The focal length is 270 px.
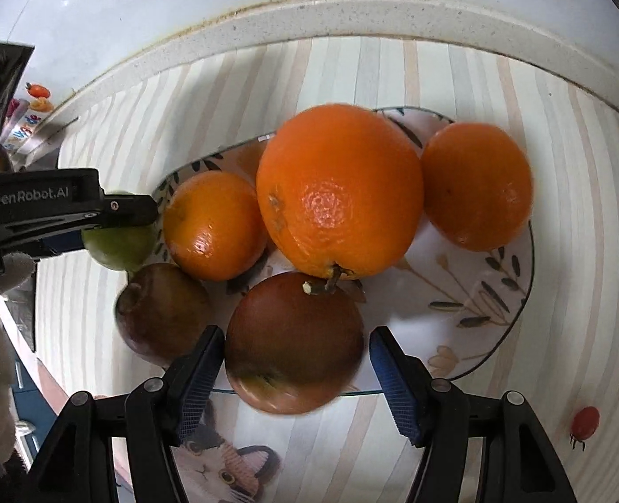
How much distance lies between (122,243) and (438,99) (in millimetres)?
238

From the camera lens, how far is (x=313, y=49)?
0.652 ft

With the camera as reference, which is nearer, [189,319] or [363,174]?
[363,174]

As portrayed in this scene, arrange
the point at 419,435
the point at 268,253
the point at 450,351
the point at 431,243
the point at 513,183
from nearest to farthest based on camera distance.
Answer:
1. the point at 419,435
2. the point at 513,183
3. the point at 450,351
4. the point at 431,243
5. the point at 268,253

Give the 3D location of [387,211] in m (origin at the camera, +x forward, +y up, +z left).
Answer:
(0.096, 0.015, -0.028)

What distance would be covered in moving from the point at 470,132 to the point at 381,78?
4.69 inches

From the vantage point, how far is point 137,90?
0.878 feet

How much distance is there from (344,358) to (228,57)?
0.293m

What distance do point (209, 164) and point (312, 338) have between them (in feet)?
0.465

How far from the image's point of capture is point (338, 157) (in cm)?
9.4

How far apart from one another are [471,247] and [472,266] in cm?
3.3

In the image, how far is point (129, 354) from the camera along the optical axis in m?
0.210

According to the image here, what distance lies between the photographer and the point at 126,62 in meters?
0.228

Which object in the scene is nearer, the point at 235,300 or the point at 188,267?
the point at 188,267

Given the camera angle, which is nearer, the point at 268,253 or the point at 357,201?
the point at 357,201

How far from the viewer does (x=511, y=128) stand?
0.146 meters

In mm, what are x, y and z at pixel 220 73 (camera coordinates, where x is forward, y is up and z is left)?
(225, 181, 88)

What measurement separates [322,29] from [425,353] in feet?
0.879

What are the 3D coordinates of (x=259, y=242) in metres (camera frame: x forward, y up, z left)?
(0.148, 0.005, 0.027)

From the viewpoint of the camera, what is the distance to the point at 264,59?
0.211 meters

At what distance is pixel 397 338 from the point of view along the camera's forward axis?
0.145m

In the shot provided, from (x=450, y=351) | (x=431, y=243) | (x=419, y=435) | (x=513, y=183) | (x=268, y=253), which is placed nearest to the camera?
(x=419, y=435)

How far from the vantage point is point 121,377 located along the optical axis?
21.2cm
